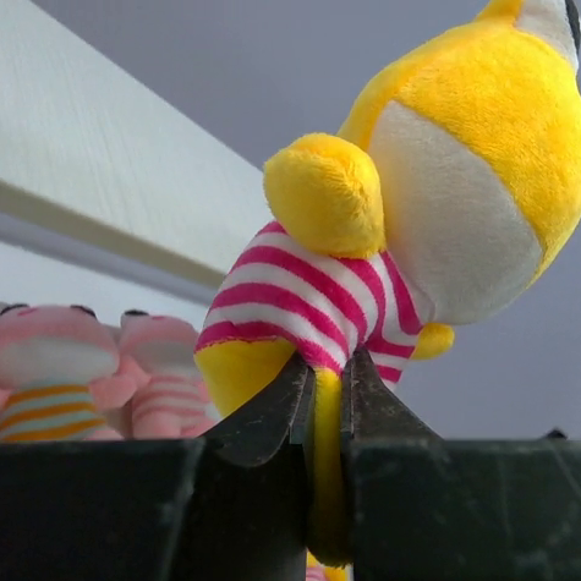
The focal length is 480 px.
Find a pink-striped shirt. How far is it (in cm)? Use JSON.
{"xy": [334, 306], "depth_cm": 12.1}
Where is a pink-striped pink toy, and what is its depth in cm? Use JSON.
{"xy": [171, 404], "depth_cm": 51.0}
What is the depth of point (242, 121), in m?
0.643
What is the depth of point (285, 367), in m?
0.118
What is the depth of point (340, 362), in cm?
11.9
